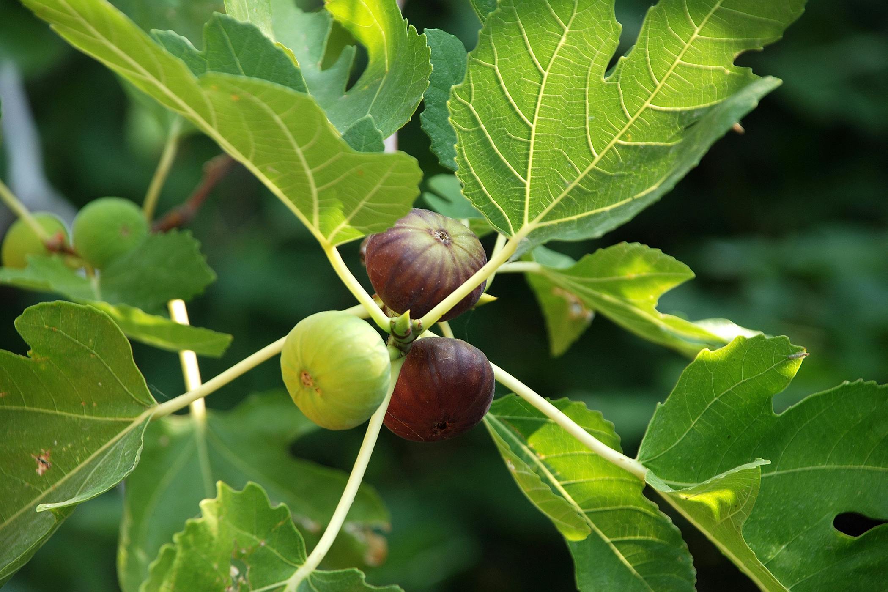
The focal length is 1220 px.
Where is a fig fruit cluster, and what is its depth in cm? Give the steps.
Location: (360, 355)
Endpoints: (346, 428), (460, 223)
Span in pixels = sqrt((460 - 346)^2 + (428 - 223)^2) = 235 px
Actual span ≈ 8.5 cm
Distance = focal length * actual span / span in pixels = 1220 * 8.5 / 235 = 44.1 cm
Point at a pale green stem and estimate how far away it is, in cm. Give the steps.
Location: (231, 374)
Endpoints: (146, 413), (362, 306)
Span in pixels = sqrt((362 - 146)^2 + (413 - 306)^2) = 241 px
Actual span ≈ 8.8 cm
Distance = focal length * actual span / span in pixels = 1220 * 8.8 / 241 = 44.5 cm
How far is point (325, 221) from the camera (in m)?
0.43
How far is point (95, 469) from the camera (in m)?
0.45
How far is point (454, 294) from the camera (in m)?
0.44
